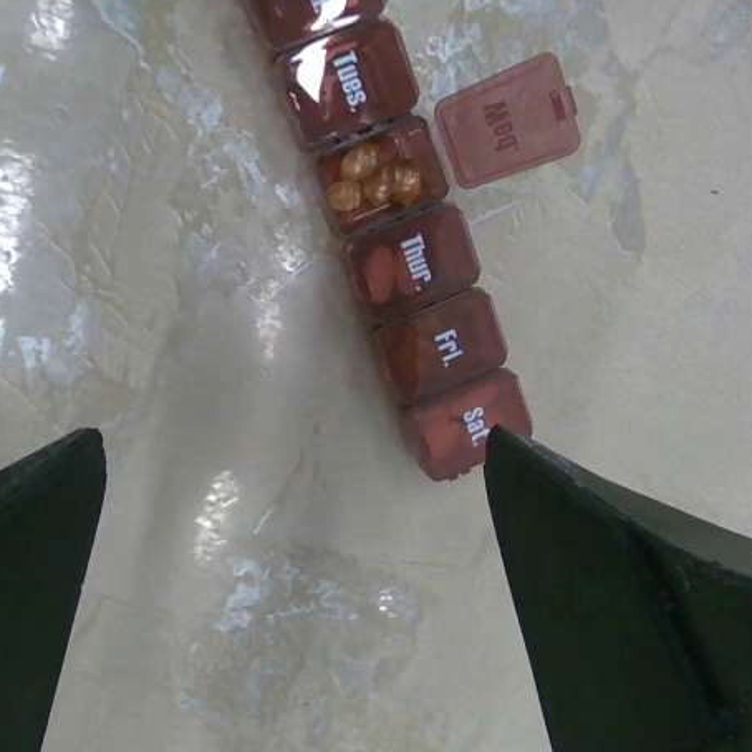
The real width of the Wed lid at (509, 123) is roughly 0.04 m.
